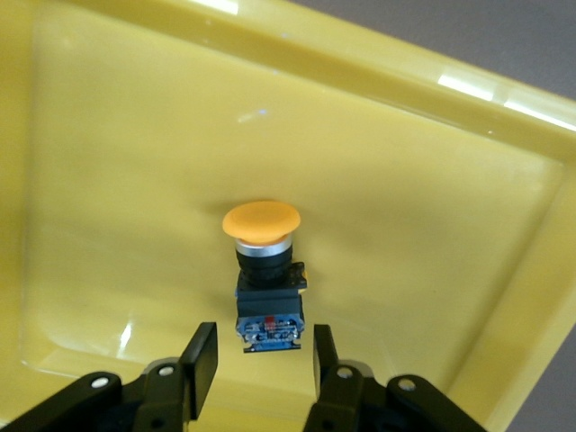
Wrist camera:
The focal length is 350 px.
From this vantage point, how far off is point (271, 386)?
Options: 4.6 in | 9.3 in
9.3 in

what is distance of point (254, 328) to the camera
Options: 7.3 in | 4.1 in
7.3 in

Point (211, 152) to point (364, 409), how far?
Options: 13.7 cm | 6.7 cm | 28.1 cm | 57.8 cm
13.7 cm

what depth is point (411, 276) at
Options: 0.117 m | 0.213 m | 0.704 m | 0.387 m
0.213 m

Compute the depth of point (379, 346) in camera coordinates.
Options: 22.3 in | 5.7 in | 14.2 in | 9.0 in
9.0 in

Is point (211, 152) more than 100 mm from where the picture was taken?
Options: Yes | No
Yes

